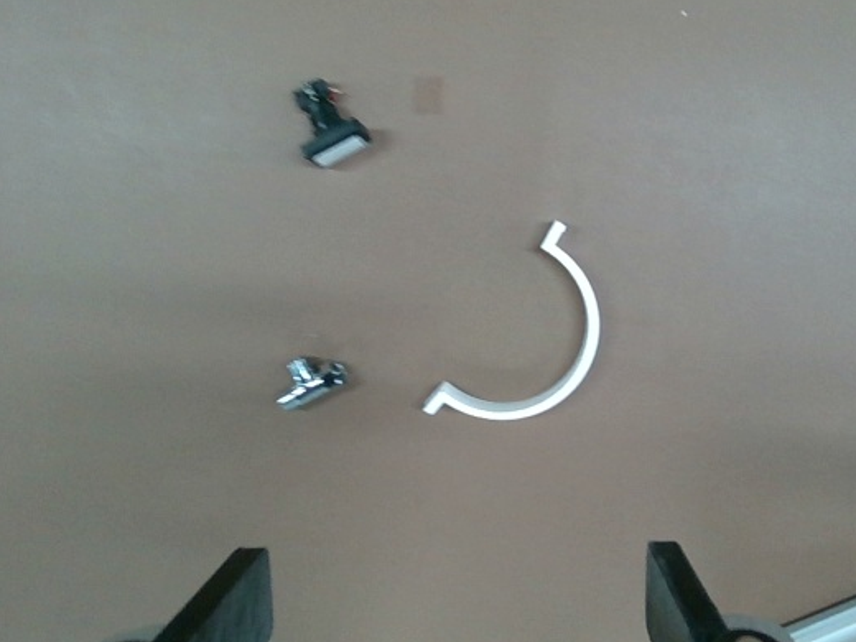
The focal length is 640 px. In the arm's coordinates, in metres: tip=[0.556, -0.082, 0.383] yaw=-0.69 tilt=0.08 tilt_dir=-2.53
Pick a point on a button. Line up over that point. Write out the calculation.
Button: pixel (311, 384)
Going straight down, the gripper lands at: (500, 315)
Offset right in the image ≈ -0.161 m
Offset up in the image ≈ -0.054 m
Image right, in the arm's axes = (cos(yaw), sin(yaw)) = (cos(-0.69), sin(-0.69)) = (0.771, -0.637)
Image up, in the arm's axes = (-sin(yaw), cos(yaw)) = (0.637, 0.771)
Move = offset right × image right + offset up × image up = -0.161 × (0.771, -0.637) + (-0.054) × (0.637, 0.771) = (-0.159, 0.061) m
Goal = tip + move = (0.556, -0.082) + (-0.159, 0.061) = (0.397, -0.021) m
Distance to move = √((-0.159)² + 0.061²) = 0.170 m
Already lined up (within 0.02 m)? 0.170 ≥ 0.02, so no
